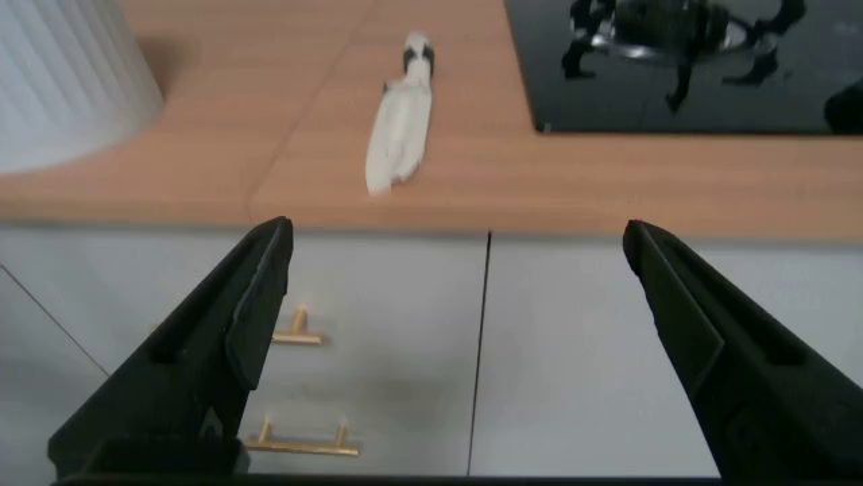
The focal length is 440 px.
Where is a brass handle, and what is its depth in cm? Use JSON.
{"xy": [301, 447], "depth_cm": 57.6}
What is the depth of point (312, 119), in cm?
34.7
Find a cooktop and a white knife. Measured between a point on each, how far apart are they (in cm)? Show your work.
Cooktop: at (723, 66), depth ≈ 40.5 cm
White knife: at (397, 143), depth ≈ 29.3 cm
Difference in the image plane ≈ 30.8 cm
Depth difference = 40.5 − 29.3 = 11.2 cm
Total distance = √(difference in the image plane² + depth difference²) = √(30.8² + 11.2²) = 32.8 cm
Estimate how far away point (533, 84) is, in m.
0.38
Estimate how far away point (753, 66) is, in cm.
40.4
